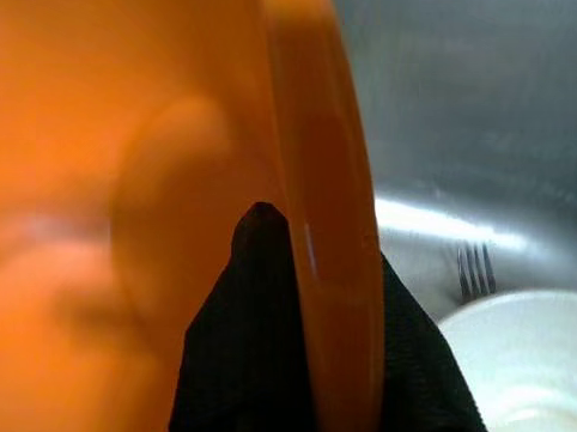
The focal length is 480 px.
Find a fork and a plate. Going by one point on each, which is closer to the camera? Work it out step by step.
Fork: at (474, 266), depth ≈ 28.9 cm
Plate: at (554, 364), depth ≈ 21.9 cm
Depths: 21.9 < 28.9
Closer: plate
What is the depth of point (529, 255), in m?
0.28
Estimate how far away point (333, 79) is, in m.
0.06
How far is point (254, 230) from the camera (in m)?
0.08
